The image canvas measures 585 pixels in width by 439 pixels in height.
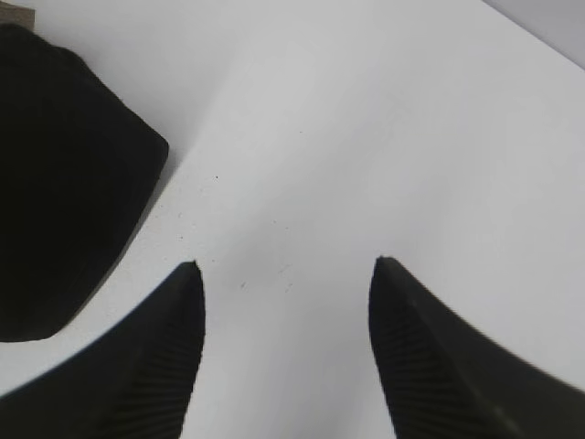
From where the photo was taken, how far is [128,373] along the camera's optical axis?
0.230ft

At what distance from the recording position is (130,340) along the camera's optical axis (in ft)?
0.263

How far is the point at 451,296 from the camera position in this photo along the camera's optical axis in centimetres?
34.2

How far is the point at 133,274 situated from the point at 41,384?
259 millimetres

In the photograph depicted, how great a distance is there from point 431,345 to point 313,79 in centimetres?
30.4

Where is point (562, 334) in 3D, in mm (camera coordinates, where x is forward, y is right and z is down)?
(349, 206, 101)

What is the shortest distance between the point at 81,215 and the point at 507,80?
34.2 cm

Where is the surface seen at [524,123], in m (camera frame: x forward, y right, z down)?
(0.375, 0.190, -0.065)

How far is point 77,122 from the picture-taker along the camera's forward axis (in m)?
0.192

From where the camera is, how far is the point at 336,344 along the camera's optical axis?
12.75 inches

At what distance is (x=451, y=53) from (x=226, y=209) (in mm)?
228

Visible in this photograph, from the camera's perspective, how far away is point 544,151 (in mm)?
373

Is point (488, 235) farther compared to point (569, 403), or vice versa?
point (488, 235)

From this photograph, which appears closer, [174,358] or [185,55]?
[174,358]

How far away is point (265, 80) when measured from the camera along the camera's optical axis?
1.154 feet

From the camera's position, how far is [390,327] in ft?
0.341

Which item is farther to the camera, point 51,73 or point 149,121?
point 149,121

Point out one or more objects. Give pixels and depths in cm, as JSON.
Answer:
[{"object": "bag", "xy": [65, 173], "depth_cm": 20.3}]
